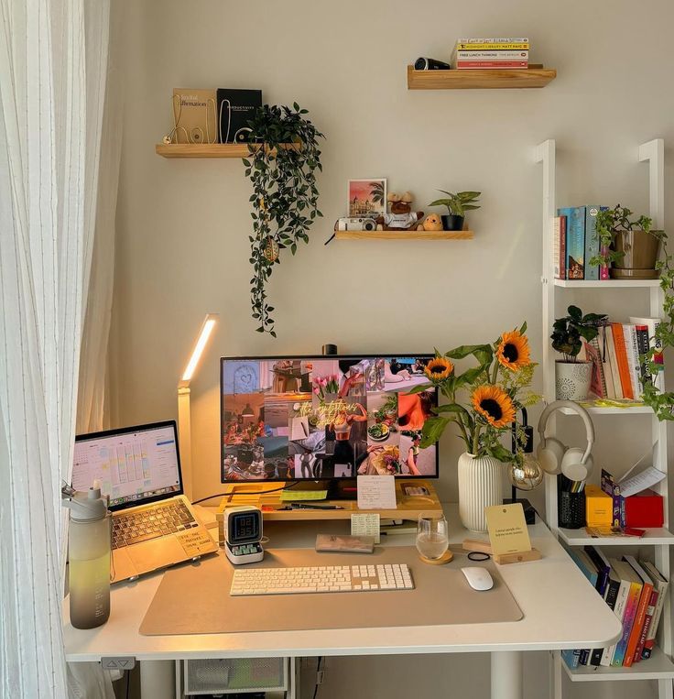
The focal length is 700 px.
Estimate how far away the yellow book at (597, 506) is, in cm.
209.8
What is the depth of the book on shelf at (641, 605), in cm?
207.6
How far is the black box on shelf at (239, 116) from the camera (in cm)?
213.1
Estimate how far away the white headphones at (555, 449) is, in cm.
204.7
